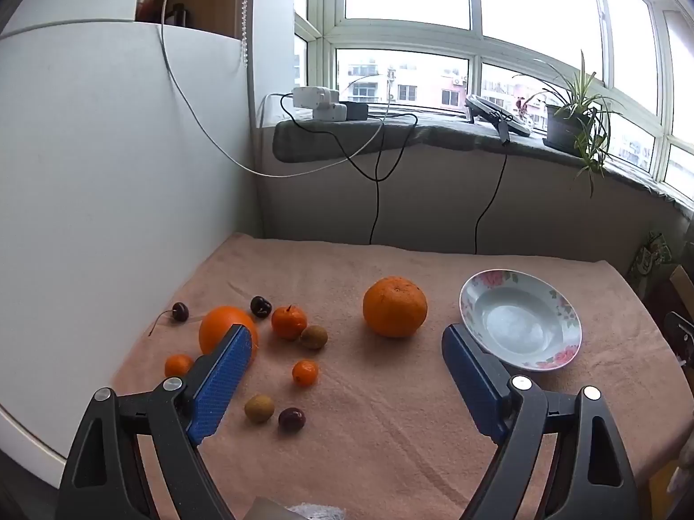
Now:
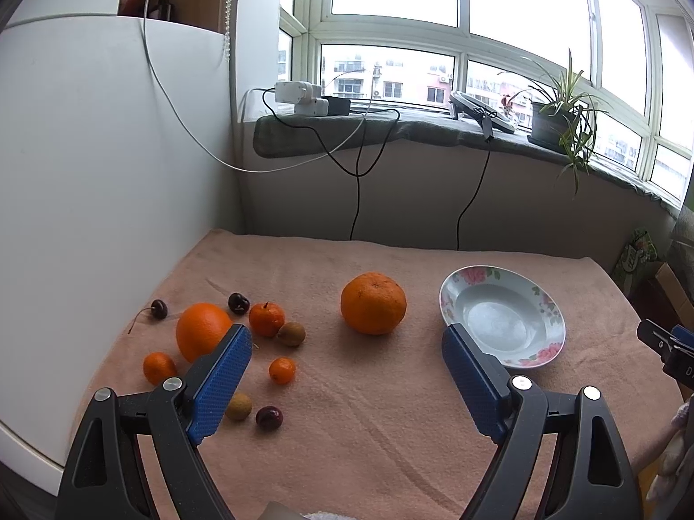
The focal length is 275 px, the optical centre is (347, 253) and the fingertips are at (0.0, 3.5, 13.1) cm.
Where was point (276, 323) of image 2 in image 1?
[299, 326]
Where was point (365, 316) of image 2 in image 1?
[387, 320]
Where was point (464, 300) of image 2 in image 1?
[483, 304]
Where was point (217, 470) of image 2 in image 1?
[237, 472]
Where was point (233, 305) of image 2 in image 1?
[256, 309]
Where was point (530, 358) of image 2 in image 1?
[547, 361]
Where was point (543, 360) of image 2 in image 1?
[559, 362]
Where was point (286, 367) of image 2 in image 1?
[309, 369]
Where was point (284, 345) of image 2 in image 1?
[306, 348]
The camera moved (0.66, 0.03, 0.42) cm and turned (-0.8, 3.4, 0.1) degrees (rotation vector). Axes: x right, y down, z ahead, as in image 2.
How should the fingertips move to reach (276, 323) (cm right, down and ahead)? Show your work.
In image 1: (299, 326)
Lens distortion: small
With the camera's turn undone = (299, 326) rotated by (0.8, -3.4, -0.1) degrees = (282, 323)
Parallax in x = 282 - 276 = 6 px, too small to triangulate
Estimated depth: about 28.2 cm
Right of the camera: about -7.6 cm
Down from the camera: about 7.6 cm
From the fingertips = (right, down, depth) - fingertips = (-7.6, 7.6, 28.2) - (0.0, 3.5, 13.1) = (-7.6, 4.1, 15.1) cm
Between the fingers? no
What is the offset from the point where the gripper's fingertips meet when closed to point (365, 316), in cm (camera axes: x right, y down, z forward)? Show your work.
In image 1: (387, 320)
Lens distortion: small
With the camera's turn undone = (387, 320) rotated by (0.8, -3.4, -0.1) degrees = (370, 315)
Parallax in x = 370 - 365 = 5 px, too small to triangulate
Estimated depth: about 27.6 cm
Right of the camera: about 1.9 cm
Down from the camera: about 6.5 cm
From the fingertips = (right, down, depth) - fingertips = (1.9, 6.5, 27.6) - (0.0, 3.5, 13.1) = (1.9, 3.0, 14.5) cm
Between the fingers? no
